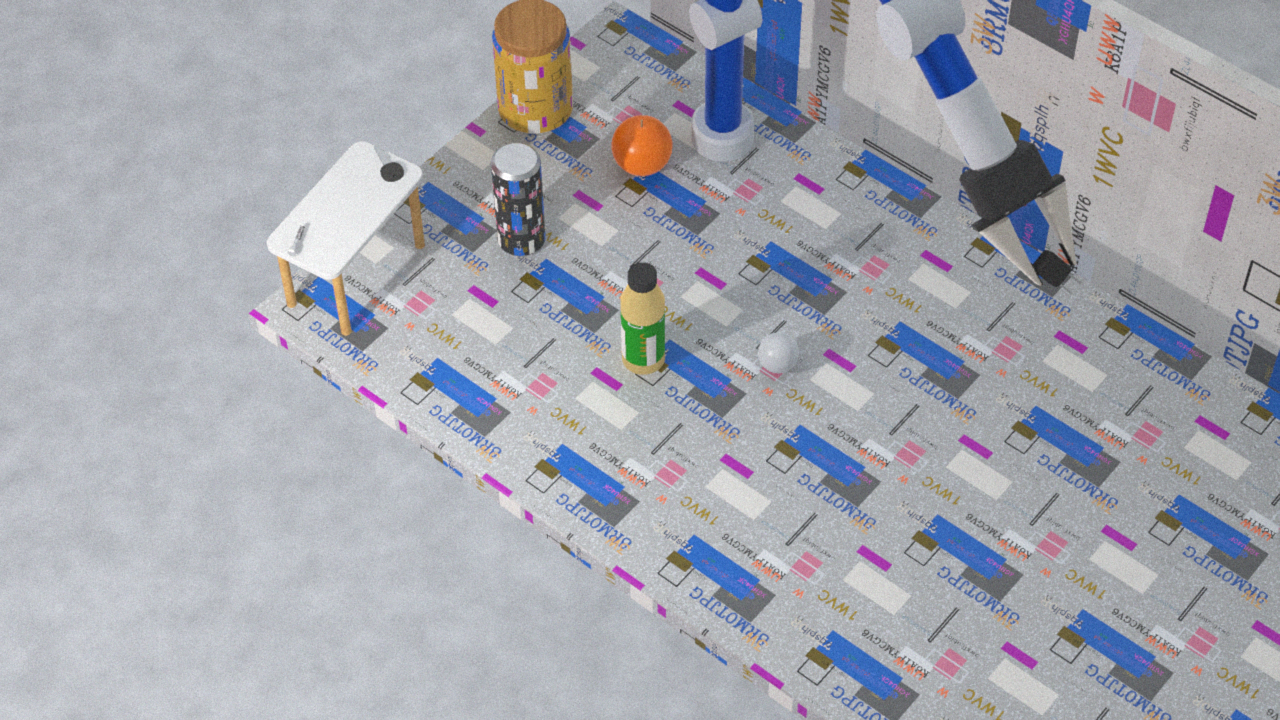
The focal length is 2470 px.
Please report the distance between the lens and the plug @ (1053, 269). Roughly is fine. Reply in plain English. Estimated at 2.3 metres.
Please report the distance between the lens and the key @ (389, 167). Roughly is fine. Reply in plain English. Estimated at 2.6 metres.
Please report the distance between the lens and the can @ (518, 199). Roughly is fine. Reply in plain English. Estimated at 2.6 metres.
